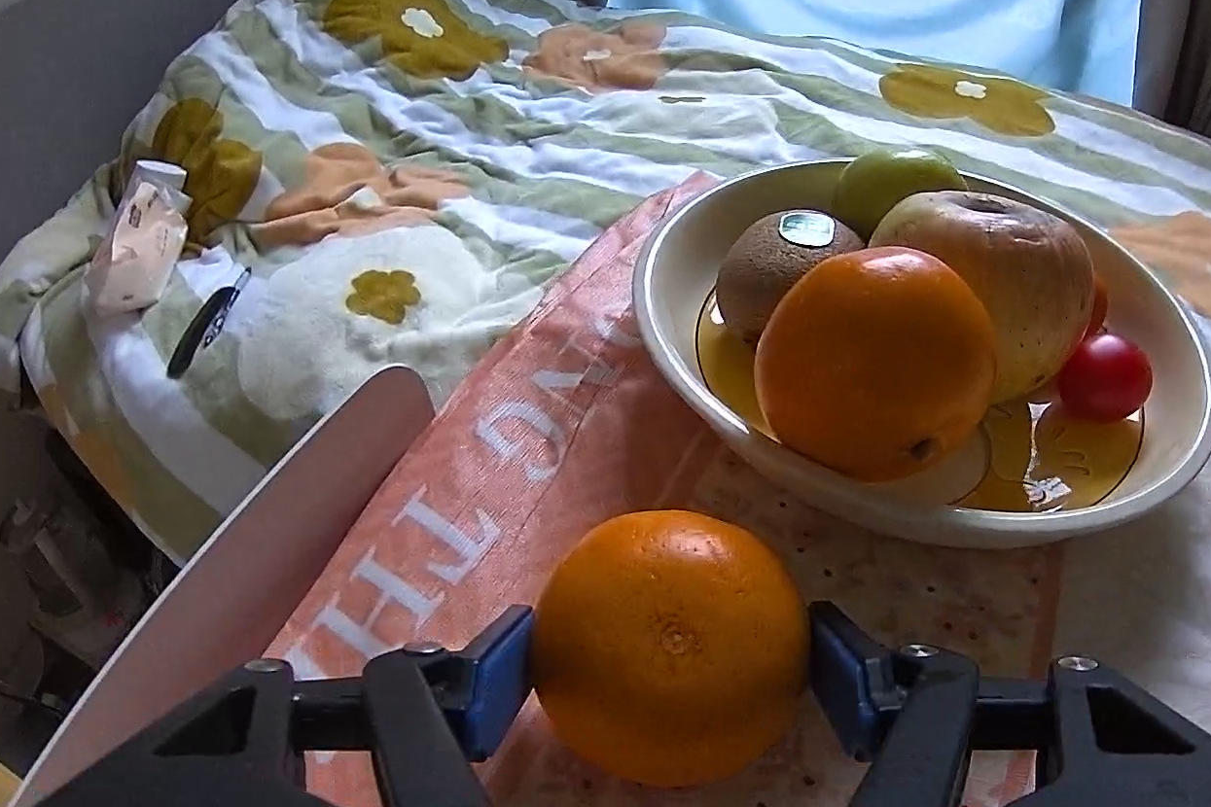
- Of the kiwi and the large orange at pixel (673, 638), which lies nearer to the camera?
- Measured from the camera, the closer of the kiwi and the large orange at pixel (673, 638) is the large orange.
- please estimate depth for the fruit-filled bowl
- In camera coordinates, the fruit-filled bowl has a depth of 8 in.
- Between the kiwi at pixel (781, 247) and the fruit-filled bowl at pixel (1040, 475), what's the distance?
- The kiwi at pixel (781, 247) and the fruit-filled bowl at pixel (1040, 475) are 4 in apart.
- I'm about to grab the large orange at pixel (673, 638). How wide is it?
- The physical width of the large orange at pixel (673, 638) comes out to 2 in.
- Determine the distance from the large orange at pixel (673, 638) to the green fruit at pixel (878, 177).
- The actual distance between the large orange at pixel (673, 638) and the green fruit at pixel (878, 177) is close to 8 in.
